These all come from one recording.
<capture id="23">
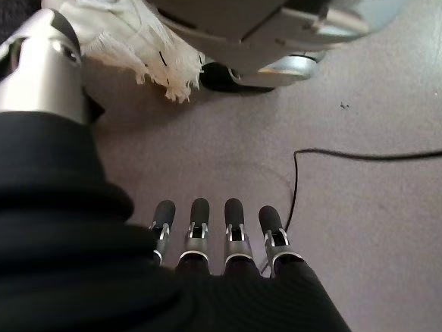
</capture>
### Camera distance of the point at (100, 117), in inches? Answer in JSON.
{"result_in": 23.9}

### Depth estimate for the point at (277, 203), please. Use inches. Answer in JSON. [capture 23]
{"result_in": 26.7}

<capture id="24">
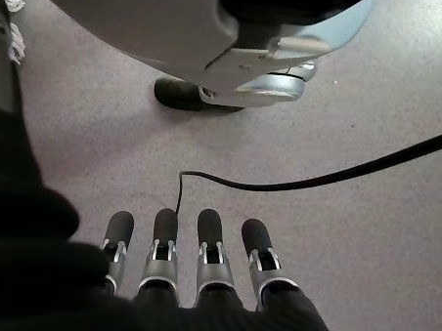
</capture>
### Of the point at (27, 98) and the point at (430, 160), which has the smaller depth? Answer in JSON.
{"result": "point at (27, 98)"}

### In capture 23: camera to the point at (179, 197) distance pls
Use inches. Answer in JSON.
{"result_in": 26.0}

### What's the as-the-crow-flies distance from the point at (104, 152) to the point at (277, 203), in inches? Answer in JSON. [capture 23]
{"result_in": 19.2}

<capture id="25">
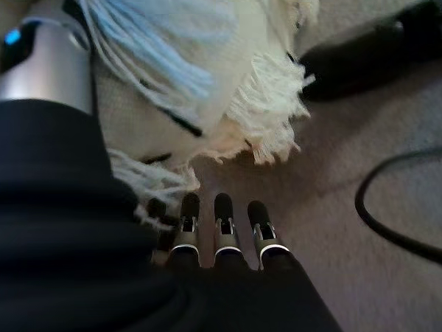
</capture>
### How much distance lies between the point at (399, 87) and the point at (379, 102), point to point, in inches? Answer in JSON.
{"result_in": 1.0}

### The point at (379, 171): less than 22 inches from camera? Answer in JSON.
{"result": true}

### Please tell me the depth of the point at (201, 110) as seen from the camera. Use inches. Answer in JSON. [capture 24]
{"result_in": 25.7}

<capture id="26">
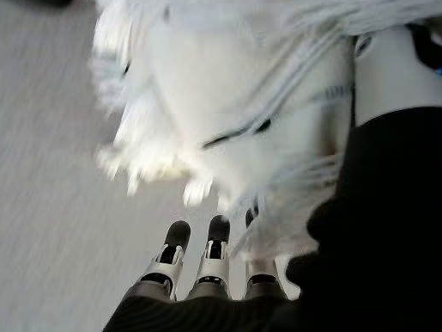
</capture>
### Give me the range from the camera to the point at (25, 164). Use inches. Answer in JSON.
{"result_in": 9.2}

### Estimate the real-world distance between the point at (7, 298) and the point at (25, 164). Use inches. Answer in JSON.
{"result_in": 4.8}

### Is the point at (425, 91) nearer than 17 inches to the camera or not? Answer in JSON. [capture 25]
{"result": true}

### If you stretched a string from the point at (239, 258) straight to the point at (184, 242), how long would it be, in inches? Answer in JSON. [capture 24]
{"result_in": 5.0}

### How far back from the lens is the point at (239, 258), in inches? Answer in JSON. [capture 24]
{"result_in": 27.7}

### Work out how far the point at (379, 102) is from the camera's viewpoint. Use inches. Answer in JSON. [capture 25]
{"result_in": 11.8}

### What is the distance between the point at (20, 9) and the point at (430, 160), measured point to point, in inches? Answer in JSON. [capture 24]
{"result_in": 34.8}

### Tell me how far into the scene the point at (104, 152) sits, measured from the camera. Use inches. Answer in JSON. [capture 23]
{"result_in": 24.4}

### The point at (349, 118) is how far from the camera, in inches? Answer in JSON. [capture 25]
{"result_in": 12.1}

